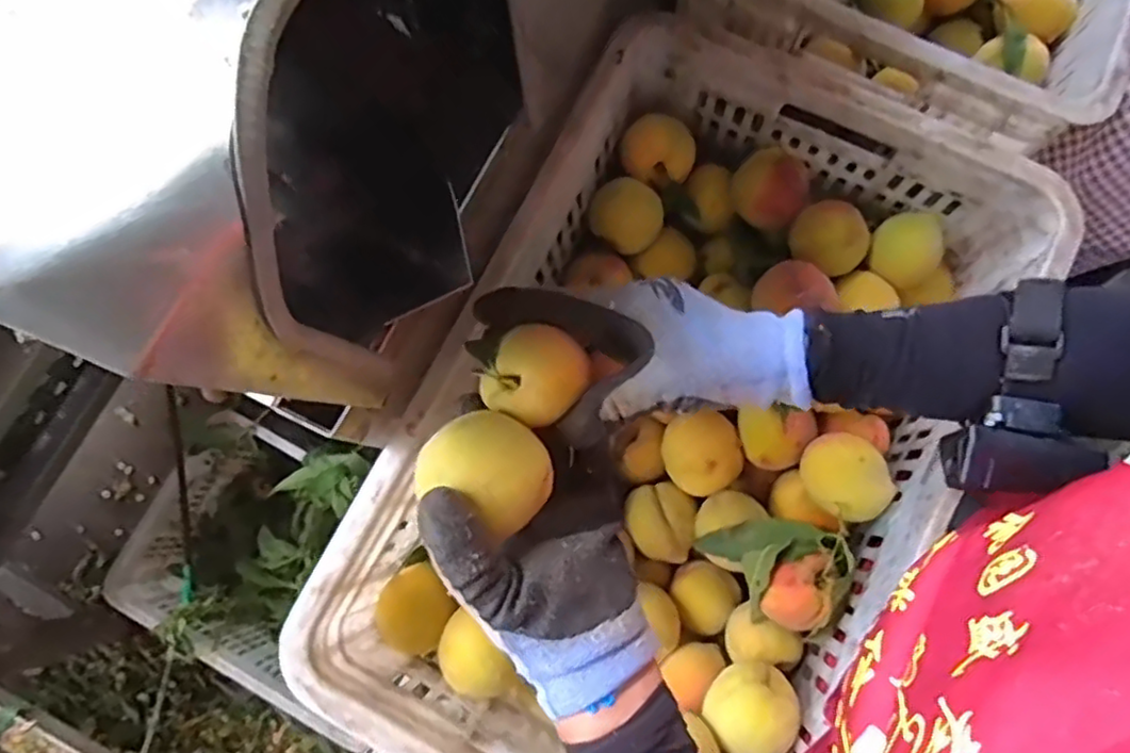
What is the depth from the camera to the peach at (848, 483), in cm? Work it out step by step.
Opposite edges: (801, 477), (892, 477)
Physical span across the view ≈ 6.9 cm
Span in the image = 892 − 801 = 91 px
Focal length ≈ 690 px
Distance = focal length × physical span ÷ span in the image = 690 × 6.9 ÷ 91 = 52.3 cm
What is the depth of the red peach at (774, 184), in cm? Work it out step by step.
Opposite edges: (771, 146), (771, 232)
Physical span across the view ≈ 7.2 cm
Span in the image = 232 − 146 = 86 px
Distance = focal length × physical span ÷ span in the image = 690 × 7.2 ÷ 86 = 57.8 cm
